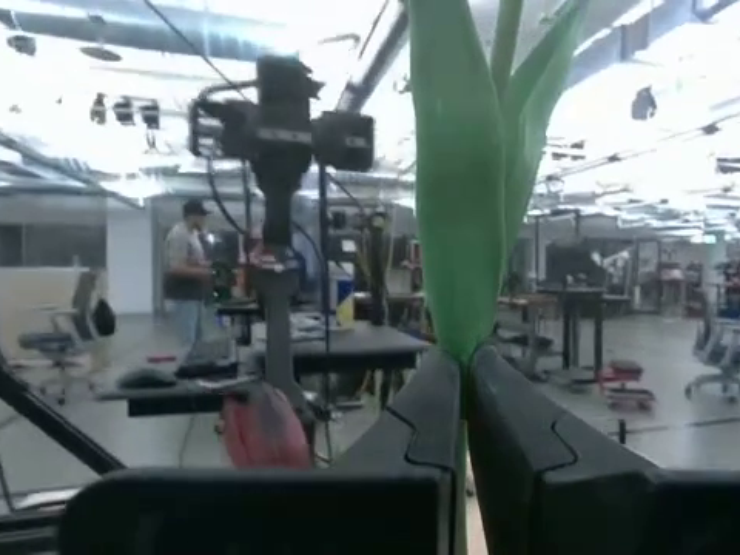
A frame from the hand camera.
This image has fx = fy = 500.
Relative to the camera, the leaves at (460, 232) sits at a depth of 0.10 m.
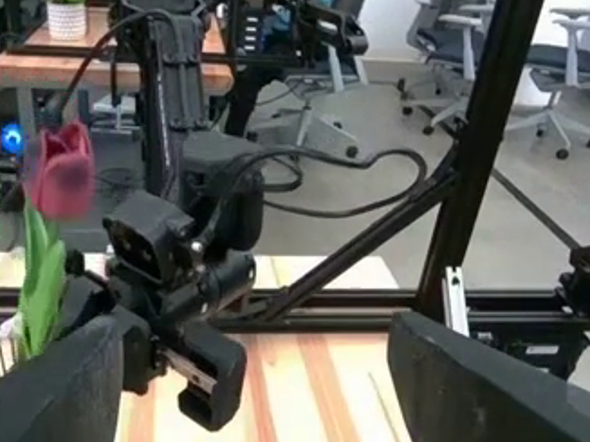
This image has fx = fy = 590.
Relative to the camera, the spot at pixel (549, 183) sits at a depth of 3.54 m.
